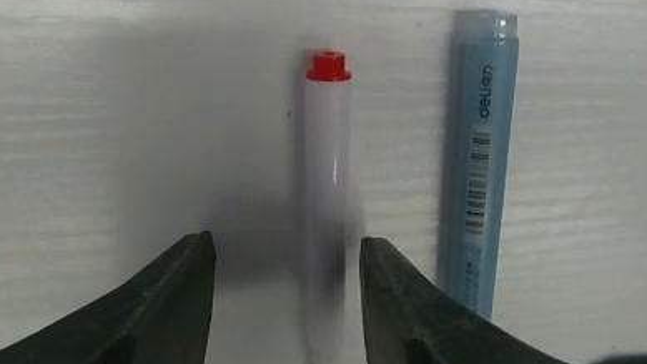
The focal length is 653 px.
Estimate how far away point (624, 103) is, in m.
0.153
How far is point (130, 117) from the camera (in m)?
0.139
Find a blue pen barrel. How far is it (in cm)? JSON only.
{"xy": [481, 168], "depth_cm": 14.6}
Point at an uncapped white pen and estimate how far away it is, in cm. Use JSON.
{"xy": [326, 218], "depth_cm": 15.0}
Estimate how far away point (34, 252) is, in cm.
14.7
